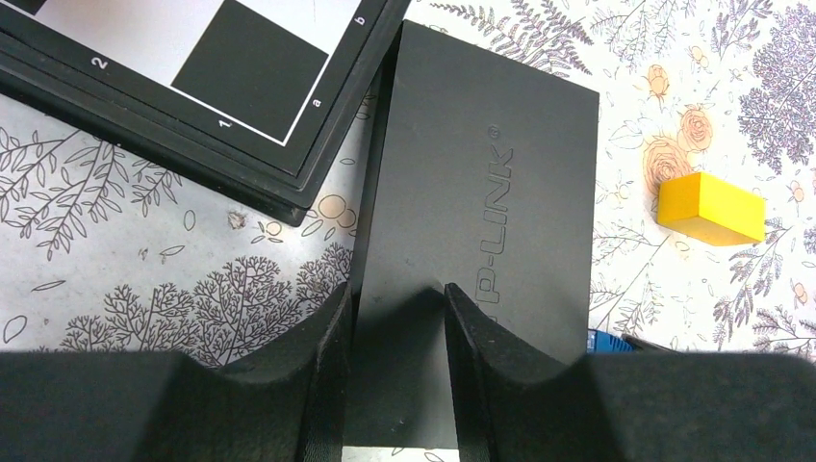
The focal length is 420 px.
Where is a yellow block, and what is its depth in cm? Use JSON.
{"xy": [709, 211], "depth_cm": 20.9}
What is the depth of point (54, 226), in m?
0.135
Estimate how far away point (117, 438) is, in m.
0.031
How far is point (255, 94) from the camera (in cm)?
12.7
